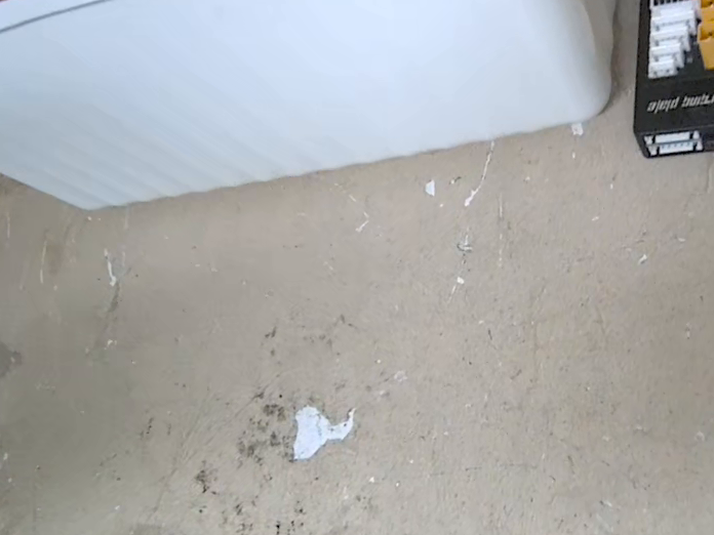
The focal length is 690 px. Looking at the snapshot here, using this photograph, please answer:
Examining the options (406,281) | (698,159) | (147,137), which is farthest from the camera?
(147,137)

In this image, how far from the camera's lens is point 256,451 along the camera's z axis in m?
0.321

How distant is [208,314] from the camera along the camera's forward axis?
36.9 centimetres

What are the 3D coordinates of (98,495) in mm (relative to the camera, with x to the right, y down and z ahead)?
(-113, 101, 368)

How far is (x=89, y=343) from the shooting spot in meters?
0.413

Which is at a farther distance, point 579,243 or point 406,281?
point 406,281

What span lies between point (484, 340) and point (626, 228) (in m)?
0.070

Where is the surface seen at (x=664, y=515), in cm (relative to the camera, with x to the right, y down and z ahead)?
(10.1, 7.7, 21.0)

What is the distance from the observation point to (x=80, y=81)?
307 mm

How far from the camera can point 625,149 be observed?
0.265m

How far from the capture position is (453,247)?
0.298 metres

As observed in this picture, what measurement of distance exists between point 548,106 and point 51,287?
0.308m

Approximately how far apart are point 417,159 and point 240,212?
102mm

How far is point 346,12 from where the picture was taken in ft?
0.773

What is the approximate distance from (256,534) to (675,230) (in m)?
0.206

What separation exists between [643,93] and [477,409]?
0.132 metres

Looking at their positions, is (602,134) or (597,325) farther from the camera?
(602,134)

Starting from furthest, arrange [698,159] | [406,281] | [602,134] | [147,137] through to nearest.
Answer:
[147,137]
[406,281]
[602,134]
[698,159]

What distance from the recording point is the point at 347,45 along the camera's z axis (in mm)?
253

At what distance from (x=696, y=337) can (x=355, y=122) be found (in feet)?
0.529

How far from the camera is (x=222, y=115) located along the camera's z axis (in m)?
0.314

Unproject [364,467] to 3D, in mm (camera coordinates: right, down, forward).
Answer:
(6, 76, 286)
